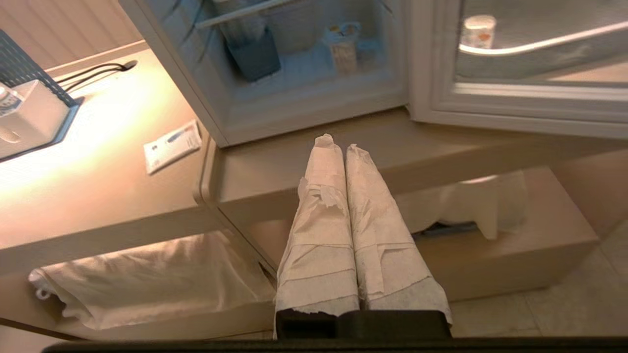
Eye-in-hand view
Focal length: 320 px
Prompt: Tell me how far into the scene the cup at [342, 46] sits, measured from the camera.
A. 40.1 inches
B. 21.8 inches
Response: B. 21.8 inches

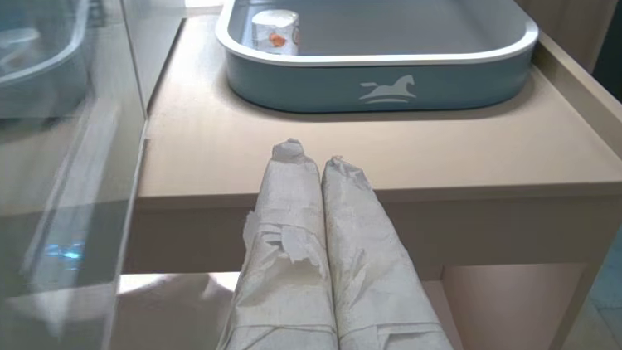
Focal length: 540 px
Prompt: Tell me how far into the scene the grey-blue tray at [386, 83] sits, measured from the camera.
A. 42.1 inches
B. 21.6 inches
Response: B. 21.6 inches

